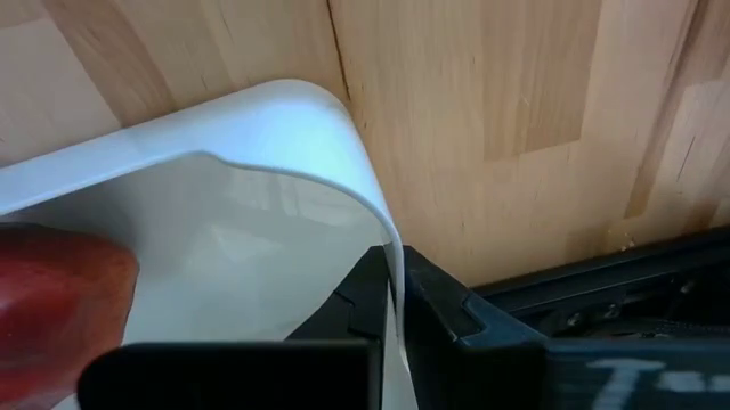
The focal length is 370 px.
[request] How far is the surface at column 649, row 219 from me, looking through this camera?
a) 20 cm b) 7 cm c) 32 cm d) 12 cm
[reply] a
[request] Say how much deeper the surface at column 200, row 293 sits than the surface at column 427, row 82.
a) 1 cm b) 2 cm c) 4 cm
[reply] c
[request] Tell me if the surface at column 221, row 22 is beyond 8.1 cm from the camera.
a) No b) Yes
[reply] b
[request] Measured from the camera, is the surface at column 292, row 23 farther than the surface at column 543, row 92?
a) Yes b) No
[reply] b
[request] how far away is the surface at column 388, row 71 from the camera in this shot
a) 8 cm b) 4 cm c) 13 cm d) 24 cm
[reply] c
